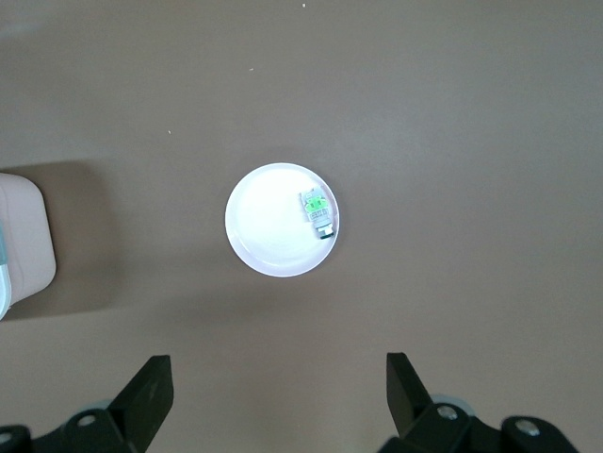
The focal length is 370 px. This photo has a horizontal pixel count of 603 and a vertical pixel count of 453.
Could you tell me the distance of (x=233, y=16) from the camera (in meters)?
0.57

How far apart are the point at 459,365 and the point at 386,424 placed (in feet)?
0.54

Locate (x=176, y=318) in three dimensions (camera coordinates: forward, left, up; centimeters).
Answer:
(62.8, 22.0, -15.6)

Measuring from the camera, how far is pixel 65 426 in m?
0.10

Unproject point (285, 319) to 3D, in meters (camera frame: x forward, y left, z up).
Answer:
(0.624, 0.032, -0.156)

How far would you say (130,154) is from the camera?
600 millimetres

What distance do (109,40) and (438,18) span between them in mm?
525

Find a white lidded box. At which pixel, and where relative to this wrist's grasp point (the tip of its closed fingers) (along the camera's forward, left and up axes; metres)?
(24, 237), offset (0.370, 0.403, 0.046)

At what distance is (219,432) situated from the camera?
2.129ft

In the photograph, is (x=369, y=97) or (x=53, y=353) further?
(x=53, y=353)

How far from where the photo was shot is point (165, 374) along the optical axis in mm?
144

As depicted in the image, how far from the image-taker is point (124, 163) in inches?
23.68

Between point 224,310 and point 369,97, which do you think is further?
point 224,310

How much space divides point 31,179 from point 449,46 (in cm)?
71.9

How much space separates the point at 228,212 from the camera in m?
0.59

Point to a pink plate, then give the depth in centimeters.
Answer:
(268, 227), 60.1 centimeters

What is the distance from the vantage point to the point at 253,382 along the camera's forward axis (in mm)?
637

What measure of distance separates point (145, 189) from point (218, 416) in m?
0.42

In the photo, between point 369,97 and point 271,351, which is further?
point 271,351
